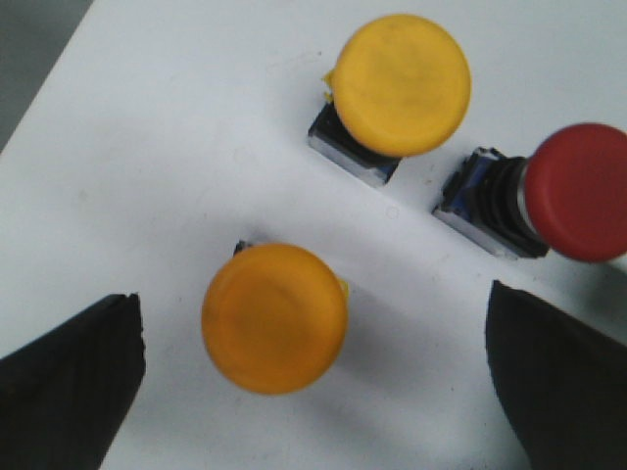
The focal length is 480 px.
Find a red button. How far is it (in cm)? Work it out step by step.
Pixel: (575, 181)
Edges: (576, 124), (576, 258)
Apparent size = 258 - 124 = 134 px
Physical size ~ 3.8 cm
Distance from the camera = focal length * physical size / apparent size = 480 * 3.8 / 134 = 13.6 cm
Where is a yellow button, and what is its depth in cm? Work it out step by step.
Pixel: (275, 312)
Edges: (274, 244), (274, 393)
Apparent size = 393 - 244 = 149 px
Physical size ~ 3.8 cm
Distance from the camera = focal length * physical size / apparent size = 480 * 3.8 / 149 = 12.2 cm
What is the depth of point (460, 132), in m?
0.210
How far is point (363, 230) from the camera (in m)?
0.204
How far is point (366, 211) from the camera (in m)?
0.204
